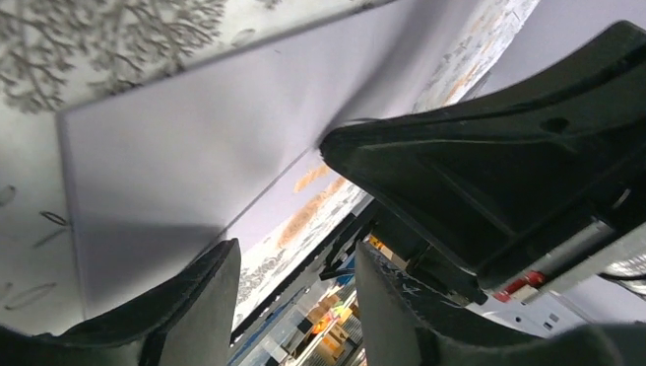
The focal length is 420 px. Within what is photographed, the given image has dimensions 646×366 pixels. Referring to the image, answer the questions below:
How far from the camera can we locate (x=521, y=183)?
0.16 meters

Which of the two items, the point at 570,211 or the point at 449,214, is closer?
the point at 570,211

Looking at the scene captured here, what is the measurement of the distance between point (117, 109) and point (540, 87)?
15.2 cm

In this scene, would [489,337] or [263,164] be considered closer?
[489,337]

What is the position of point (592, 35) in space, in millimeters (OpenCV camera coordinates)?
(351, -193, 574)

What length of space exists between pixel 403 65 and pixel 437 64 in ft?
0.27

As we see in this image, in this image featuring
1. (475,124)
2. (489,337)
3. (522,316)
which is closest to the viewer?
(489,337)

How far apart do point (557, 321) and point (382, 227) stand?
0.20m

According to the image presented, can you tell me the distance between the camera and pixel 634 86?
0.468ft

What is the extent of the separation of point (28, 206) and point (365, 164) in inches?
4.72

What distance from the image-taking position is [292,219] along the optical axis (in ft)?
0.73

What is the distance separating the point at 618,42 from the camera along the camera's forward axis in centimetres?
15.8

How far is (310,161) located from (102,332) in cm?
12.0

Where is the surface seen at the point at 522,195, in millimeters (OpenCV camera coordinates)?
(76, 5, 166)

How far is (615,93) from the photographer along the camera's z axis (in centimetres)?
14.5

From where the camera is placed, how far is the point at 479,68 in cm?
48.3

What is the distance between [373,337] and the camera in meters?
0.10

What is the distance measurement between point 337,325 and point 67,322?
4.16 m

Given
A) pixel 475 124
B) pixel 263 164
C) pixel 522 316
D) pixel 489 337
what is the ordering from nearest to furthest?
1. pixel 489 337
2. pixel 263 164
3. pixel 475 124
4. pixel 522 316

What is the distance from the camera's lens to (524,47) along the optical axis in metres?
0.63

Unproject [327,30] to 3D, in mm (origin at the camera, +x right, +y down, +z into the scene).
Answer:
(1, -39, 111)

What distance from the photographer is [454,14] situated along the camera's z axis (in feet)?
0.70

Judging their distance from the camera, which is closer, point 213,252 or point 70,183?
point 70,183
